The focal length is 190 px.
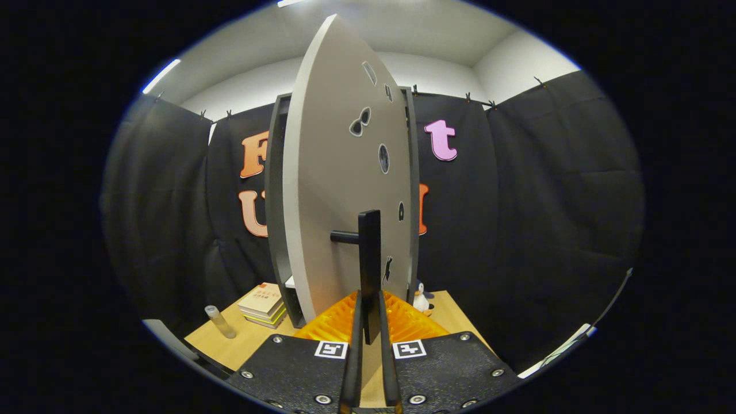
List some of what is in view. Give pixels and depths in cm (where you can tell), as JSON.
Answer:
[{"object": "small penguin toy", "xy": [424, 299]}, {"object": "table", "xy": [241, 345]}, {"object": "small clear bottle", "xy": [220, 321]}, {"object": "black bar handle", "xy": [369, 259]}, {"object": "shoe cabinet", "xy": [275, 201], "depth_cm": 45.0}, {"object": "pale grey door", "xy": [339, 190]}]

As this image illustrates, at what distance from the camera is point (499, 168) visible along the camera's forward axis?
3.040 ft

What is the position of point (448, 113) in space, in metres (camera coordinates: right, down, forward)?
(0.452, -0.695, 0.912)

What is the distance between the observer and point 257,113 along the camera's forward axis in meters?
0.898

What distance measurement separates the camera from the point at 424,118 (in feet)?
3.016

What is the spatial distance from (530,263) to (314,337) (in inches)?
45.34

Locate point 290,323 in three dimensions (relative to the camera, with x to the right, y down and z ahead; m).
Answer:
(-0.331, 0.496, 0.576)

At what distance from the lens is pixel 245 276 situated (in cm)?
90.9

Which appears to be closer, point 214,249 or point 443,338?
point 443,338

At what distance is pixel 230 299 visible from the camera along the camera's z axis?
0.824 meters

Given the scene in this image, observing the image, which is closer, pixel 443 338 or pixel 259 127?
pixel 443 338

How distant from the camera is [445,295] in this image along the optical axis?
790 millimetres

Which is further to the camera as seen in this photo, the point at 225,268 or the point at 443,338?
the point at 225,268

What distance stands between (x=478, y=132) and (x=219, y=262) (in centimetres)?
182.1

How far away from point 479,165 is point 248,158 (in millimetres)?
1346

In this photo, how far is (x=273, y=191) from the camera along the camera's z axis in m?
0.439

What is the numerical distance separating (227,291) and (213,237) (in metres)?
0.403

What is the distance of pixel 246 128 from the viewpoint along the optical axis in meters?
0.890
